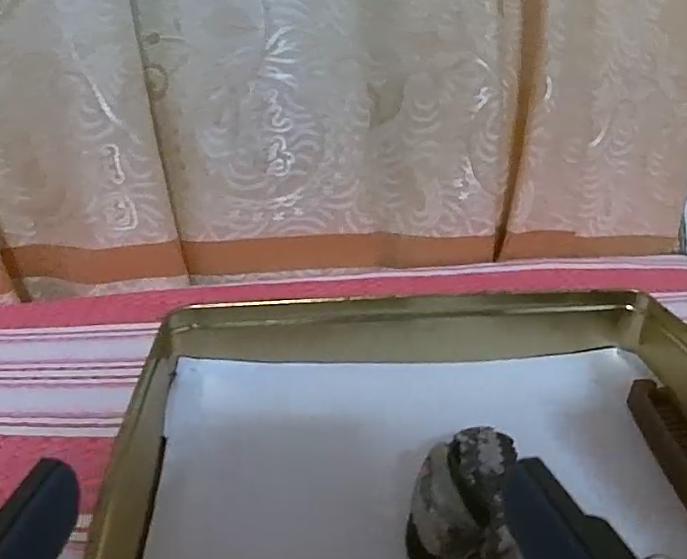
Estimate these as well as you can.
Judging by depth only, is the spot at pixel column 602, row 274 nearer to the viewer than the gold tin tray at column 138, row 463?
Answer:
Nope.
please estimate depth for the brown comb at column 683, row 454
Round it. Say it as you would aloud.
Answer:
Eight inches.
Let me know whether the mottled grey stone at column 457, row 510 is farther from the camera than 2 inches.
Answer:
Yep.
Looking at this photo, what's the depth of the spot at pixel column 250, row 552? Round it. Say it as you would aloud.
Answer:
Seven inches.
